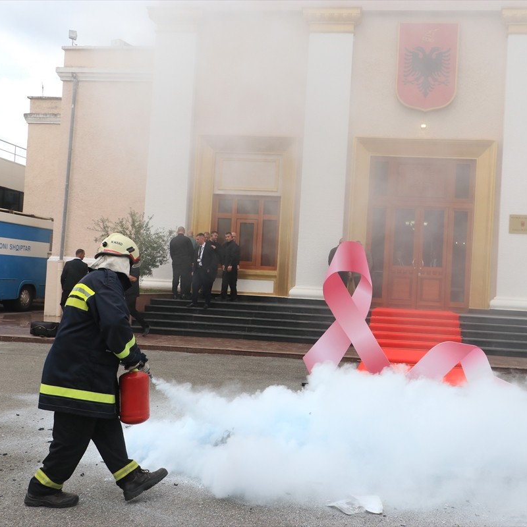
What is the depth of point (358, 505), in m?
3.23
